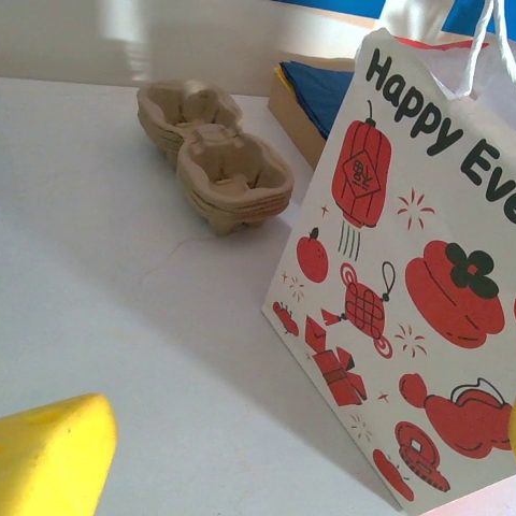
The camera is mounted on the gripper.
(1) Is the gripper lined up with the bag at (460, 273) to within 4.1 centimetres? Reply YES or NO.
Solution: NO
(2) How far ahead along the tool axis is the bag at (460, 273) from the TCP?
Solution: 4.4 inches
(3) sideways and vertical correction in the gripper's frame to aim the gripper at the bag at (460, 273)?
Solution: 2.9 inches to the right, 0.9 inches down
